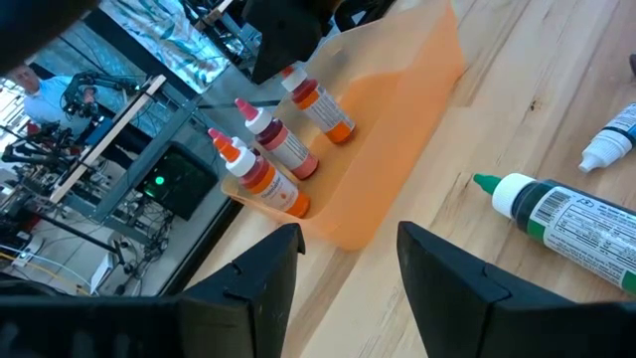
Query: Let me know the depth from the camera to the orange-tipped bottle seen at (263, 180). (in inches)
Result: Approximately 12.1 inches
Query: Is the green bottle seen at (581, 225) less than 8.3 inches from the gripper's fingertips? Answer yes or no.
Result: Yes
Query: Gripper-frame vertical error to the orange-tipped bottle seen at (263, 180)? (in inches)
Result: Down 1.9 inches
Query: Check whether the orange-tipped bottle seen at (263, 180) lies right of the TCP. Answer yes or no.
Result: No
